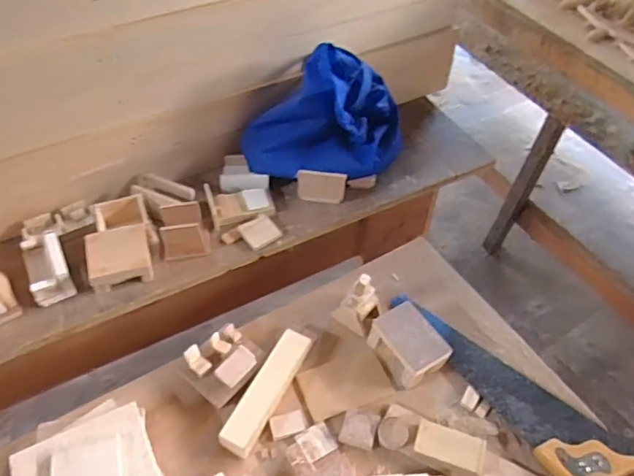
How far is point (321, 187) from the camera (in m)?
0.891
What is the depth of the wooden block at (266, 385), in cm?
69.9
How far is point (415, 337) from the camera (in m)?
0.706
